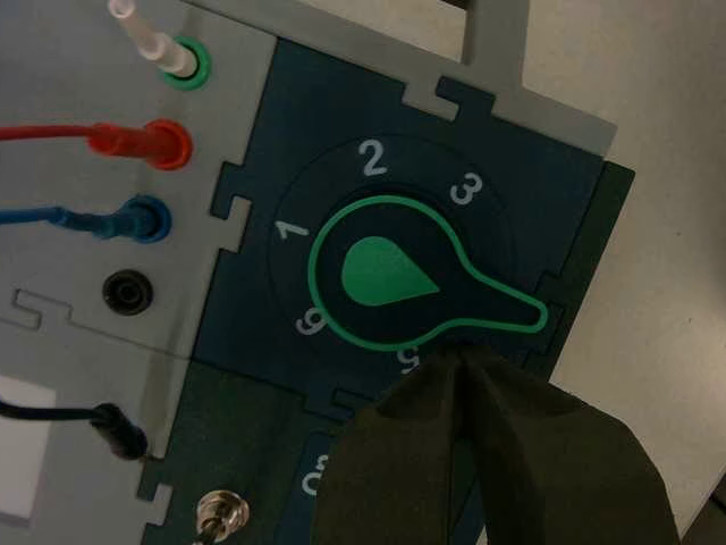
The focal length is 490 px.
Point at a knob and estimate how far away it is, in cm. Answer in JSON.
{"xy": [383, 274], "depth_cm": 12.7}
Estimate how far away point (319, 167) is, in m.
0.141
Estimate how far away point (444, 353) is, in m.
0.125
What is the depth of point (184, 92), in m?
0.135
